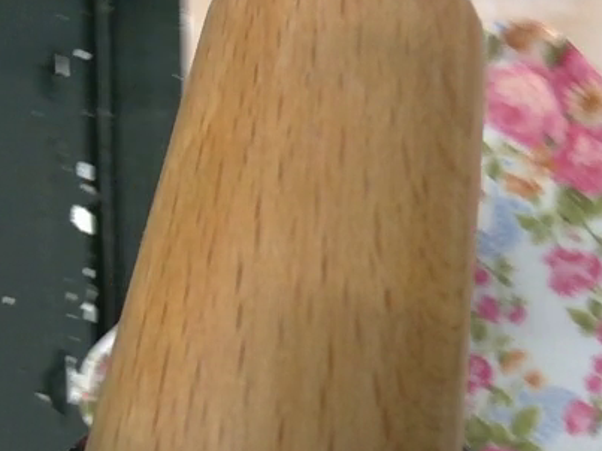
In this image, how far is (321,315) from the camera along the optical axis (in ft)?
0.24

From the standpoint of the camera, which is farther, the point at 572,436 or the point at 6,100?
the point at 6,100

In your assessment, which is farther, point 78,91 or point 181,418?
point 78,91

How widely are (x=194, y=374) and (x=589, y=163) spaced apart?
0.21m

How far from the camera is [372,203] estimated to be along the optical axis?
8.2 cm

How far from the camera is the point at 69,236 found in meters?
0.25

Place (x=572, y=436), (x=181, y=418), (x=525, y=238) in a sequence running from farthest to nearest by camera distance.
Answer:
1. (x=525, y=238)
2. (x=572, y=436)
3. (x=181, y=418)

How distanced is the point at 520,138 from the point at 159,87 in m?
0.14

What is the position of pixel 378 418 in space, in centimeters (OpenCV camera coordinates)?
(0.9, 2.1, 7.0)

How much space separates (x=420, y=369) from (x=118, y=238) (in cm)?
19.7

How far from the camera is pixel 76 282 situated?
0.811 feet

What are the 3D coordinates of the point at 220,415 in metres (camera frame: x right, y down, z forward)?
(-0.009, 0.020, 0.067)

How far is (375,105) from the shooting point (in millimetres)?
88

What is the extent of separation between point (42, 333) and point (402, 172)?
0.666ft

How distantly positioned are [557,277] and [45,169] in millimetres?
197

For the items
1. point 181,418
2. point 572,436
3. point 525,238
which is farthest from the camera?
point 525,238

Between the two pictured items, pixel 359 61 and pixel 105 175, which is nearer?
pixel 359 61

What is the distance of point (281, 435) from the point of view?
6.6 centimetres

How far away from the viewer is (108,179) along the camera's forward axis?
0.25 m

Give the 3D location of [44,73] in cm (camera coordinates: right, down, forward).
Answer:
(-10.0, -5.8, 25.2)

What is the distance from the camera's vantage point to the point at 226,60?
0.10 m

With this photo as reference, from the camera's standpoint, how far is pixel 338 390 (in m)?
0.07
